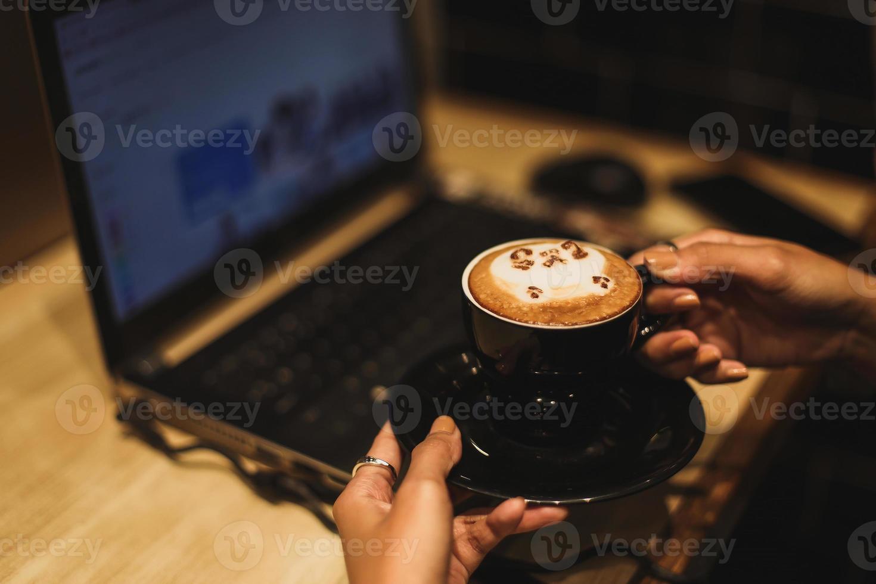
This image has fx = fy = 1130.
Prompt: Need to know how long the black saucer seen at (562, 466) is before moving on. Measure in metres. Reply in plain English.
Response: Probably 0.15 m.

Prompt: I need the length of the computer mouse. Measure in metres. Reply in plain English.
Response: Maybe 0.09 m.

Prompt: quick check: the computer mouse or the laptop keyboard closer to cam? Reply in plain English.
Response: I'd say the laptop keyboard.

